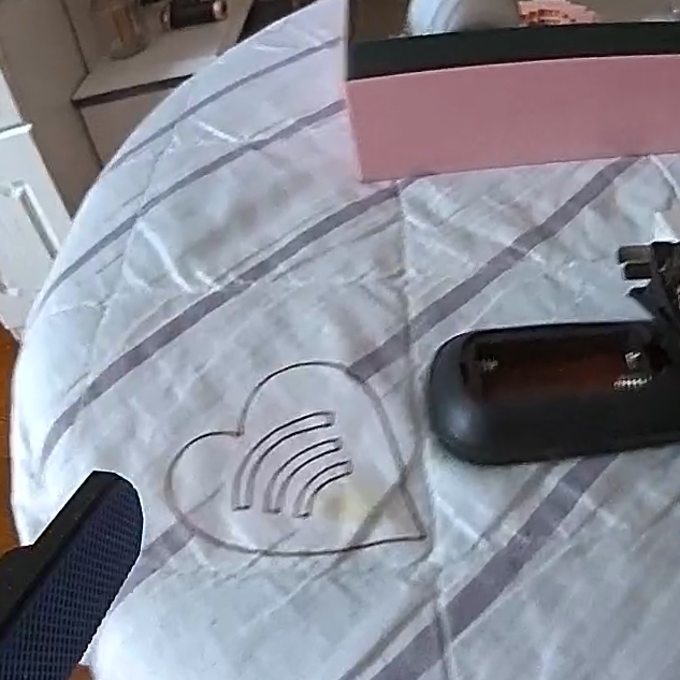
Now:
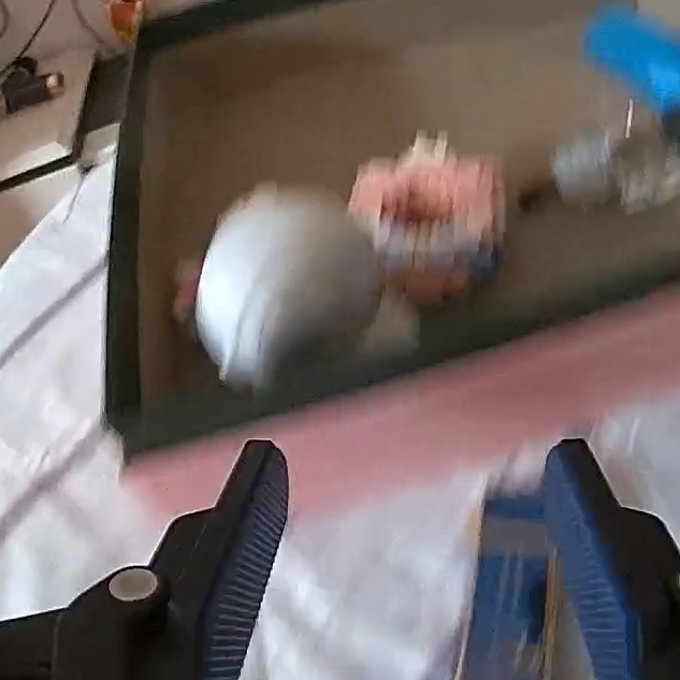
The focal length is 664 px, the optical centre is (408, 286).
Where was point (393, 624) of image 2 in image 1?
[495, 219]
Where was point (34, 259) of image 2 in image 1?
[253, 47]
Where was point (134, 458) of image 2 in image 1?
[357, 71]
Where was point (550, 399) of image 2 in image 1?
[616, 108]
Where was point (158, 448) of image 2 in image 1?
[374, 66]
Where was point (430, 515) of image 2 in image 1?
[529, 173]
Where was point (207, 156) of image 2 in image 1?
[394, 3]
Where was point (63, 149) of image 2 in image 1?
hidden
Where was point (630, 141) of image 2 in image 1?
out of view
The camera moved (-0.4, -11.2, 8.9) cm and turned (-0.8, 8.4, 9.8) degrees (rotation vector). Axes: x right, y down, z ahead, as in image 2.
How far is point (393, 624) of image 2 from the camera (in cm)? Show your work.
In image 1: (495, 219)
Lens distortion: too large to triangulate
Estimated depth: about 14.7 cm
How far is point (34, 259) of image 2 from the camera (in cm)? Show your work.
In image 1: (253, 47)
Lens distortion: too large to triangulate
Estimated depth: about 25.7 cm
